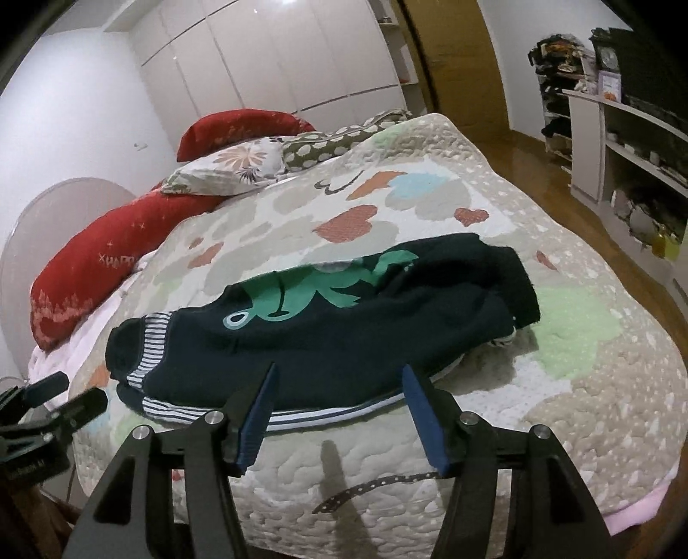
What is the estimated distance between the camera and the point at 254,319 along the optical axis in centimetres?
23.9

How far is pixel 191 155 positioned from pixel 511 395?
1.036m

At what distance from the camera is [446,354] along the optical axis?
0.446ft

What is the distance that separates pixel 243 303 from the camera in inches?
10.27

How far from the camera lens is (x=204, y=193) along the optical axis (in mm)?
755

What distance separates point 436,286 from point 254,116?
998mm

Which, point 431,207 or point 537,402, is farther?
point 431,207

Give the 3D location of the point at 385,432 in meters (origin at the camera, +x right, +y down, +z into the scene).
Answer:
(0.028, 0.084, 0.146)

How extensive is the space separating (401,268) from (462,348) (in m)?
0.085

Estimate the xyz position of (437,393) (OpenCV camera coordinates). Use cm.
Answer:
(3.6, 3.6, 8.8)

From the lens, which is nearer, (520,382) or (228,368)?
(520,382)

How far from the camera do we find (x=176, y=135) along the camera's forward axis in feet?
5.952

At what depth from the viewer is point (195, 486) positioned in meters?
0.045

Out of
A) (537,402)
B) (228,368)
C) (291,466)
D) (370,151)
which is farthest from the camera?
(370,151)

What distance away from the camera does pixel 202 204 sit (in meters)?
0.769

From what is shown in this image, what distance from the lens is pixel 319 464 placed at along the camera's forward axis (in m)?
0.144

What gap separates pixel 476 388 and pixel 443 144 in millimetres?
476

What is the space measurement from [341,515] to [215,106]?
102.71 inches

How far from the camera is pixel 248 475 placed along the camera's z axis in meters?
0.149

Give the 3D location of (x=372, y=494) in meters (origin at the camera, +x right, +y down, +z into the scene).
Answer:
(0.020, 0.119, 0.125)

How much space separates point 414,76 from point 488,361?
2.891 meters

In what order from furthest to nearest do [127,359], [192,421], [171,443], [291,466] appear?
[127,359]
[192,421]
[291,466]
[171,443]

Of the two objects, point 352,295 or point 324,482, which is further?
point 352,295
